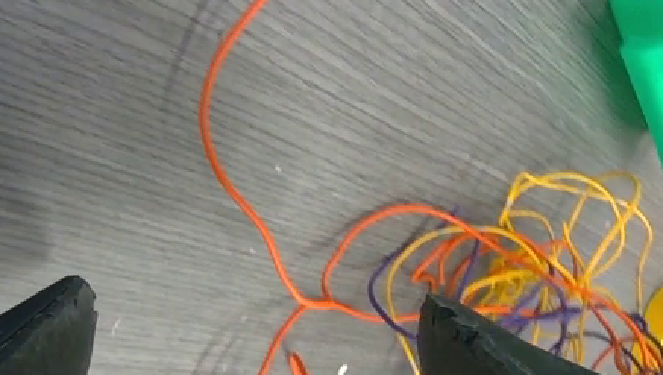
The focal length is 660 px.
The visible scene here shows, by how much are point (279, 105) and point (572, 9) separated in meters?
0.13

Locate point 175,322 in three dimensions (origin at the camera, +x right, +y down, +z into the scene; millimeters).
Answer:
(-45, 39, 185)

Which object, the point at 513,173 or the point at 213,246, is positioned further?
the point at 513,173

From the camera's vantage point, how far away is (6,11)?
12.7 cm

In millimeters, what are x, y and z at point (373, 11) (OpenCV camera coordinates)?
(11, -49, 191)

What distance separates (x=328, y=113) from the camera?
194 mm

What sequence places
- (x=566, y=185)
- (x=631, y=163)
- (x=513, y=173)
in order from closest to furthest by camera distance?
1. (x=513, y=173)
2. (x=566, y=185)
3. (x=631, y=163)

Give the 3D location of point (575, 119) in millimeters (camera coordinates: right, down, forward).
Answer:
(100, -28, 284)

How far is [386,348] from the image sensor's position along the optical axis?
0.26 metres

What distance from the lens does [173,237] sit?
173 millimetres

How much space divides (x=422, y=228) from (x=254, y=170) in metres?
0.08

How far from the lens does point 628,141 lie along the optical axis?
322mm

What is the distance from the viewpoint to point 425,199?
0.785ft

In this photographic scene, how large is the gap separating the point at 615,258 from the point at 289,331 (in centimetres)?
22.0

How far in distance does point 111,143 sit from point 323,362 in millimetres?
123

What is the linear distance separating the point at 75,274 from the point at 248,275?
5.5 centimetres

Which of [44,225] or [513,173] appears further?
[513,173]

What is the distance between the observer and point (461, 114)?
0.768 feet

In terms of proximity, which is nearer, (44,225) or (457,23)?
(44,225)

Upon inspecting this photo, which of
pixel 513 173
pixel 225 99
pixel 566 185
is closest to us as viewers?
pixel 225 99

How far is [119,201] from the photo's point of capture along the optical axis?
0.521 feet

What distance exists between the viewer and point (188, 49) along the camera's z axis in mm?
157
